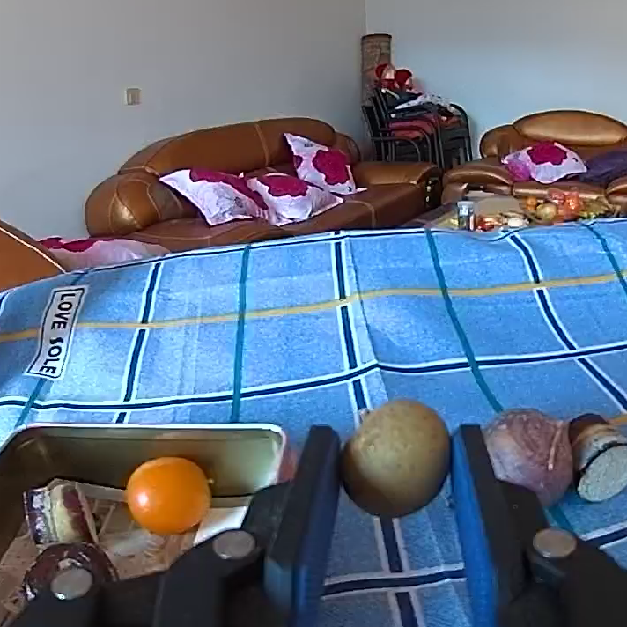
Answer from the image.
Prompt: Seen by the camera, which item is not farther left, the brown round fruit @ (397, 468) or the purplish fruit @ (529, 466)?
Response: the purplish fruit

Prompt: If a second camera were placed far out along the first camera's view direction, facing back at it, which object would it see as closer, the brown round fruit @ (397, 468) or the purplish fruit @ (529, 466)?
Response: the purplish fruit

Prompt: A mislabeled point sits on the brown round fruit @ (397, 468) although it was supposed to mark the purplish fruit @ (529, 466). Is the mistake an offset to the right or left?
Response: left

